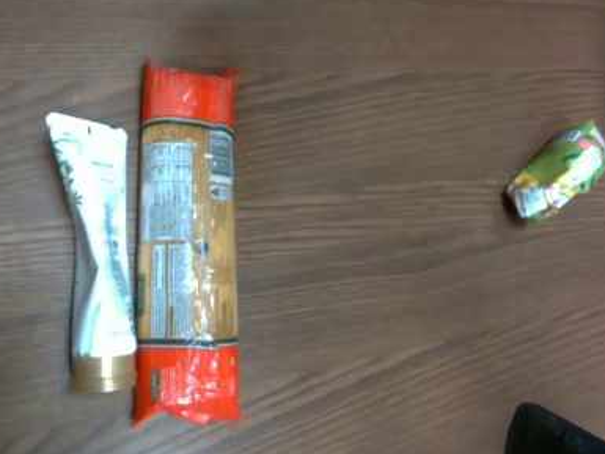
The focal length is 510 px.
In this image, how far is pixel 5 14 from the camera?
40.3cm

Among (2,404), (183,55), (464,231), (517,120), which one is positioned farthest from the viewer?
(517,120)

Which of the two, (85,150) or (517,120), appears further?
(517,120)

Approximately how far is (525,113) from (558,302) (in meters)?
0.219

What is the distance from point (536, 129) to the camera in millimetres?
641

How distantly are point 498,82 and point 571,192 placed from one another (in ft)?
0.488

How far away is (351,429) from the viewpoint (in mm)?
476

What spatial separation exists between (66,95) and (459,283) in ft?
1.392

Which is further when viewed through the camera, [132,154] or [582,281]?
[582,281]

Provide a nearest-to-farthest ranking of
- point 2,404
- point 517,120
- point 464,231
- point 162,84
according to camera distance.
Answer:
1. point 2,404
2. point 162,84
3. point 464,231
4. point 517,120

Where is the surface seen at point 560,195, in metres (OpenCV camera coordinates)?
(0.266, -0.032, 0.578)

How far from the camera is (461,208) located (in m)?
0.574

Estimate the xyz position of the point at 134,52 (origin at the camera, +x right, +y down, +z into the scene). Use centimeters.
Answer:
(-15.1, -15.6, 44.7)

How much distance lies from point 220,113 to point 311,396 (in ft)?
0.869

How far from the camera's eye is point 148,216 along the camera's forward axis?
0.401 meters

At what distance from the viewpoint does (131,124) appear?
434 millimetres

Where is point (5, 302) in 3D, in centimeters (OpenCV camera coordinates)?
(-23.1, 5.8, 36.7)

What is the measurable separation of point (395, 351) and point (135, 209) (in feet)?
0.926

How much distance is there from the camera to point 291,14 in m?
0.524

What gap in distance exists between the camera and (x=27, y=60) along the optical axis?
405 millimetres

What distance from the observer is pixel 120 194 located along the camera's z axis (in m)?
0.395

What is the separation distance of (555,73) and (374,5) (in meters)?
0.252

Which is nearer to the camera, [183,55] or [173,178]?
[173,178]
